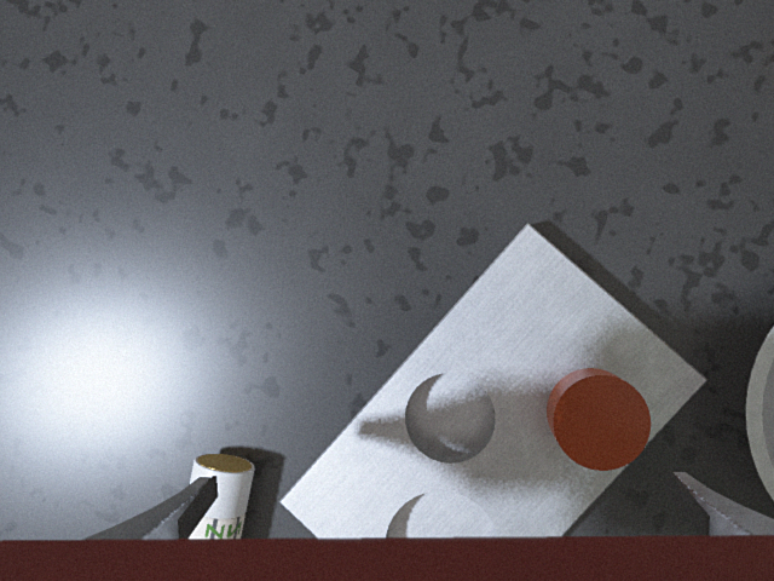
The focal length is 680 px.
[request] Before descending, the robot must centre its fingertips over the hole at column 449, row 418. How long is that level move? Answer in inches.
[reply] 0.3
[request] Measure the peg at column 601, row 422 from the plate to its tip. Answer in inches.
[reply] 0.6
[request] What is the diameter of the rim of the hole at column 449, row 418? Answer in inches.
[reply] 1.1
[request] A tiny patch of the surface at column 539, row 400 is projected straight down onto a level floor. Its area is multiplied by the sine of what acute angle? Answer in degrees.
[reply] 89
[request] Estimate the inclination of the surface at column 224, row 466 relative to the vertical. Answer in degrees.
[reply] 1
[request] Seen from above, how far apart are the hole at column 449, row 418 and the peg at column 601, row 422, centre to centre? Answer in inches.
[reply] 1.6
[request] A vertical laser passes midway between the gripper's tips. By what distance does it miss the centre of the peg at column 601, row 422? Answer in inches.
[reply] 1.7
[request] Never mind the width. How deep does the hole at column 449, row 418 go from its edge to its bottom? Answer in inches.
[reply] 0.3
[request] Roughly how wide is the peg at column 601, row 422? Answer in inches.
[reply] 1.0
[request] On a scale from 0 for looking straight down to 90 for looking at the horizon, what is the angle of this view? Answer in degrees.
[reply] 7
